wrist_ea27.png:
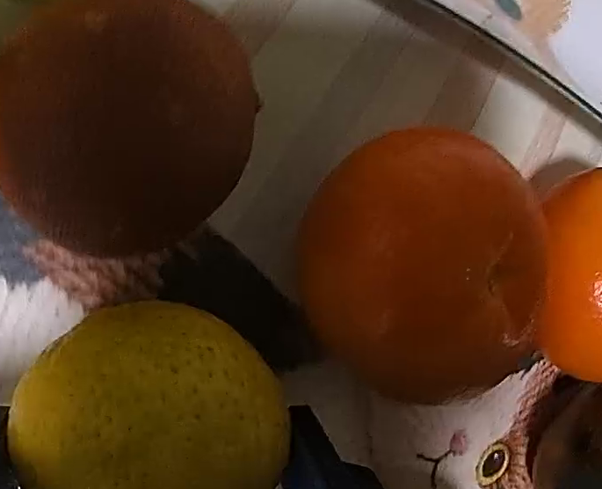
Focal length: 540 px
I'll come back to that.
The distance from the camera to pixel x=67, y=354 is 9 centimetres.
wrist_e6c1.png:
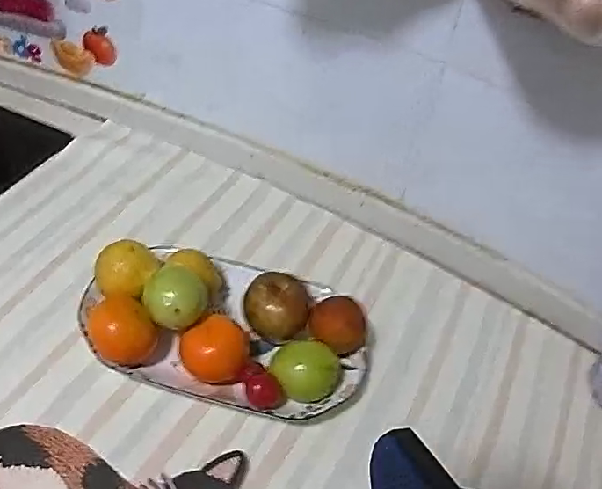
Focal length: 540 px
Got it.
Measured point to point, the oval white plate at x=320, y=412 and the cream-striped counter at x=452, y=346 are 19 centimetres apart.
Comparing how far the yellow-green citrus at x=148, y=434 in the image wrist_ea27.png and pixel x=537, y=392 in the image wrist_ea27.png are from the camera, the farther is pixel x=537, y=392 in the image wrist_ea27.png.
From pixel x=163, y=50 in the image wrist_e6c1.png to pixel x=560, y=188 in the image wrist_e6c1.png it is 49 centimetres.
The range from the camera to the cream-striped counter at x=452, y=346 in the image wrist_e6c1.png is 56 centimetres.
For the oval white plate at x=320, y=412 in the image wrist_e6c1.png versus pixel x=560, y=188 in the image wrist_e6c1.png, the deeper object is pixel x=560, y=188 in the image wrist_e6c1.png.
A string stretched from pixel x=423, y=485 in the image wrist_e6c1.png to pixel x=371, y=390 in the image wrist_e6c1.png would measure 42 centimetres.
